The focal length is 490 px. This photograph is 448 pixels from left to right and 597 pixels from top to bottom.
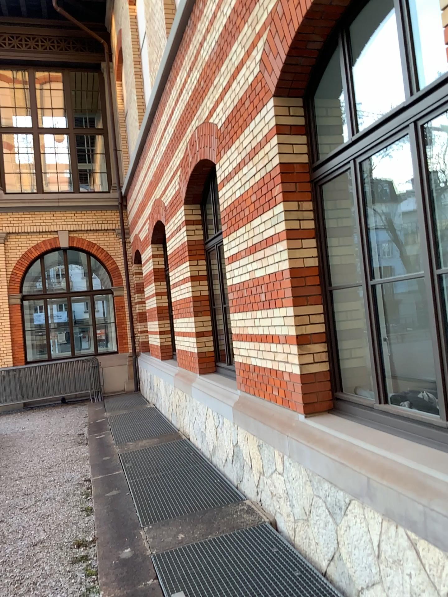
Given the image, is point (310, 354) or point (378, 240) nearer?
point (378, 240)

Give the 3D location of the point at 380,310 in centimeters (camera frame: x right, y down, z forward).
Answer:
(97, 11, 306)

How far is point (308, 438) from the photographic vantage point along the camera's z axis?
3.35m

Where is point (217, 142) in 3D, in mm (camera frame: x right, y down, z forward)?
(-58, -1461, 4820)

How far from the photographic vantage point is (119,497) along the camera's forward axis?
4.85 m

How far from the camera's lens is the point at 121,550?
3736 millimetres

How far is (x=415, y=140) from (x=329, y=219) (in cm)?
125

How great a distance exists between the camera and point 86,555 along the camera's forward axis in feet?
12.4

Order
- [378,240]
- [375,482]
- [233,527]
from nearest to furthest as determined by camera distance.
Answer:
[375,482], [378,240], [233,527]

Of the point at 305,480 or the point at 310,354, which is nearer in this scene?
the point at 305,480

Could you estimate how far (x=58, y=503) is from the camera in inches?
190

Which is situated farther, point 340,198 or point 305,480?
point 340,198

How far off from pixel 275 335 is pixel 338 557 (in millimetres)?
1580

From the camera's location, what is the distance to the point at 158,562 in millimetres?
3494

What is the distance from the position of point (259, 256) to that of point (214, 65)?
77.3 inches

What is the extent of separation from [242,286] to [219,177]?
118 cm

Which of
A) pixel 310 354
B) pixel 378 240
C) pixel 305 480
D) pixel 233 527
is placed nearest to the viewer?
pixel 378 240

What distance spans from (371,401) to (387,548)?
0.94m

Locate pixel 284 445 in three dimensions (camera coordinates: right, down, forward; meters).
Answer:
(0.46, 1.14, 3.68)

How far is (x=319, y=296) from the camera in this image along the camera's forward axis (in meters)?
3.67

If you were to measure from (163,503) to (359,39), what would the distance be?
13.2 ft

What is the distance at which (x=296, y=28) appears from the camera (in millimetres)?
3246

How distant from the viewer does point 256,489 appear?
4305mm
